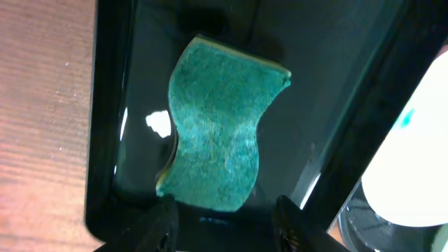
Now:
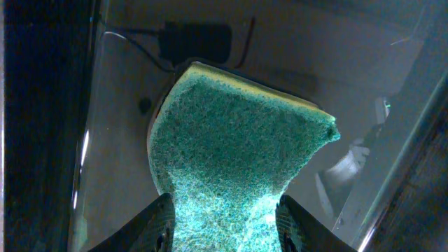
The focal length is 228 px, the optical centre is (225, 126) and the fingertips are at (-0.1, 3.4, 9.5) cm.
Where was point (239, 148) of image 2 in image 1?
[225, 89]
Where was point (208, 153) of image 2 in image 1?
[205, 92]
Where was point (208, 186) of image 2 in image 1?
[206, 114]
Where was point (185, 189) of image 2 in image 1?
[192, 118]
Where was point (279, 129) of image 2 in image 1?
[250, 78]
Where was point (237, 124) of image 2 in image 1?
[223, 74]
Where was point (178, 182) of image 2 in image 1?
[187, 113]
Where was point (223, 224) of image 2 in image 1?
[216, 141]
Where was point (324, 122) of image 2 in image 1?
[281, 74]
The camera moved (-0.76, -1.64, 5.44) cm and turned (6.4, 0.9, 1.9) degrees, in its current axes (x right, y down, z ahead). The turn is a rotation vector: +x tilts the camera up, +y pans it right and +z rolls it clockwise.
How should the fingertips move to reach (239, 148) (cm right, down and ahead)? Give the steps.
Match in image 1: (225, 89)
Lens distortion: small
With the camera's turn undone = (225, 89) rotated by (-6.4, -0.9, -1.9) degrees = (221, 115)
Disparity in y = 115 - 148 = -33 px
Pixels from centre = 115 - 126 = -11 px
Depth = (focal length × move down - pixels from centre × move ahead) / disparity = (228 × (-1.64) - (-11) × 5.44) / (-33) = (-373.92 - (-59.84)) / (-33) = -314.08 / (-33) = 9.5 cm
Right of the camera = (x - centre x) × depth / focal length = (239 - 225) × 9.5 / 228 = 0.6 cm
Down from the camera = (y - centre y) × depth / focal length = (148 - 126) × 9.5 / 228 = 0.9 cm
From the fingertips = (right, down, depth) - fingertips = (0.6, 0.9, 9.5) - (-0.1, 3.4, 9.5) = (0.7, -2.5, 0.0) cm
Would closing now pinch that exact spot? no
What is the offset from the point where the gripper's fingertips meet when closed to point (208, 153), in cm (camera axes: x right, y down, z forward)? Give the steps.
Match in image 1: (205, 92)
Lens distortion: small
With the camera's turn undone = (205, 92) rotated by (-6.4, -0.9, -1.9) degrees = (201, 118)
Disparity in y = 118 - 153 = -35 px
Pixels from centre = 118 - 126 = -8 px
Depth = (focal length × move down - pixels from centre × move ahead) / disparity = (228 × (-1.64) - (-8) × 5.44) / (-35) = (-373.92 - (-43.52)) / (-35) = -330.4 / (-35) = 9.4 cm
Right of the camera = (x - centre x) × depth / focal length = (208 - 225) × 9.4 / 228 = -0.7 cm
Down from the camera = (y - centre y) × depth / focal length = (153 - 126) × 9.4 / 228 = 1.1 cm
From the fingertips = (right, down, depth) - fingertips = (-0.7, 1.1, 9.4) - (-0.1, 3.4, 9.5) = (-0.6, -2.3, -0.1) cm
Would closing now pinch that exact spot? no
